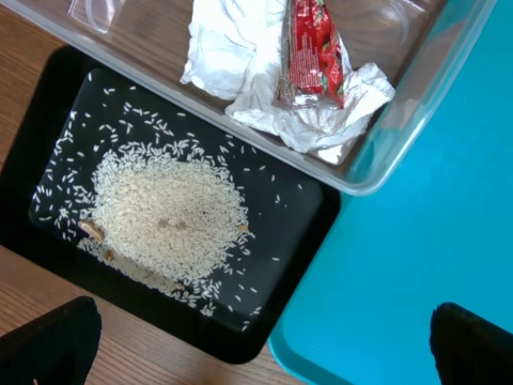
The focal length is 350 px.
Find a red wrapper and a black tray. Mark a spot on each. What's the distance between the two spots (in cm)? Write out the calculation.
Red wrapper: at (310, 87), depth ~ 26.3 cm
Black tray: at (215, 335), depth ~ 33.1 cm
Offset across the image ~ 23.1 cm
Depth offset = 33.1 - 26.3 = 6.8 cm
Distance = sqrt(offset across the image**2 + depth offset**2) = sqrt(23.1**2 + 6.8**2) = 24.1 cm
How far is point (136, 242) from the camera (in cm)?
33.2
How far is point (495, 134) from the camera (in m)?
0.31
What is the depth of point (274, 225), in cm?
32.6
